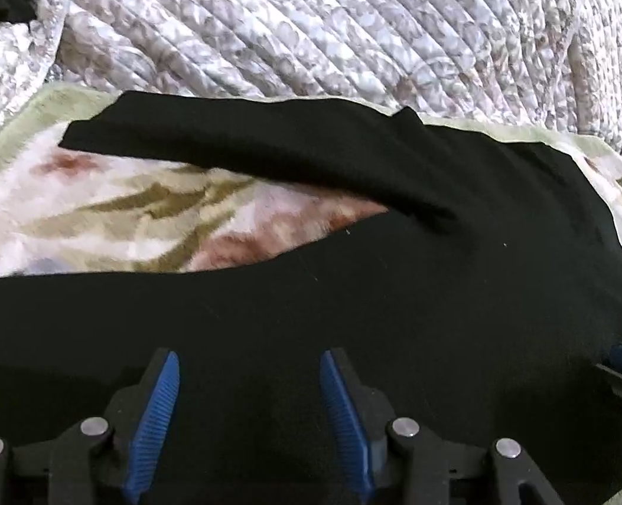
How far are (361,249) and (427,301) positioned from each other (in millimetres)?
51

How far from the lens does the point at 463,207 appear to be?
0.889 ft

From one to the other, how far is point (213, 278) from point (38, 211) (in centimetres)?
14.6

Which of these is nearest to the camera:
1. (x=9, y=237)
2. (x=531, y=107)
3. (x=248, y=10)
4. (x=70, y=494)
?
(x=70, y=494)

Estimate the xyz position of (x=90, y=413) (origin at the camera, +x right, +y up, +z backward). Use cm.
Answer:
(-9.0, -6.9, -12.1)

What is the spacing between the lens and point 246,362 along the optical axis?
0.16m

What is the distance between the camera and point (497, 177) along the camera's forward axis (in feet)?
1.09

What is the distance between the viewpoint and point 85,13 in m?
0.31

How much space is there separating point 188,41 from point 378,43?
9.72 inches

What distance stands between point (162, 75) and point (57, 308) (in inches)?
14.10

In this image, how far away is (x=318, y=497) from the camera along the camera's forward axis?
0.12 m

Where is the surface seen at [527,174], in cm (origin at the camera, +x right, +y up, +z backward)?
(24.4, 8.6, -34.7)

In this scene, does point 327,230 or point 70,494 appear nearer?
point 70,494

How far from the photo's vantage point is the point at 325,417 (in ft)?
0.47

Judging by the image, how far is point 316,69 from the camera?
0.43m

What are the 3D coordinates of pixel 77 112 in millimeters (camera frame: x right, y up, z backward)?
(-249, 158, -317)

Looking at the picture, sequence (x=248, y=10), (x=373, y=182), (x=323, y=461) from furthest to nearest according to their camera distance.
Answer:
(x=248, y=10)
(x=373, y=182)
(x=323, y=461)

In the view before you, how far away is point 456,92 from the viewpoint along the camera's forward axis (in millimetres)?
481

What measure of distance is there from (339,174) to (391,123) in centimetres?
13.7

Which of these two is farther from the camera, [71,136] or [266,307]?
[71,136]

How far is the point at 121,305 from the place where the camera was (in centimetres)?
16.4

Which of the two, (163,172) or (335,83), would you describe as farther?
(335,83)

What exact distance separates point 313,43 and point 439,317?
1.246 feet
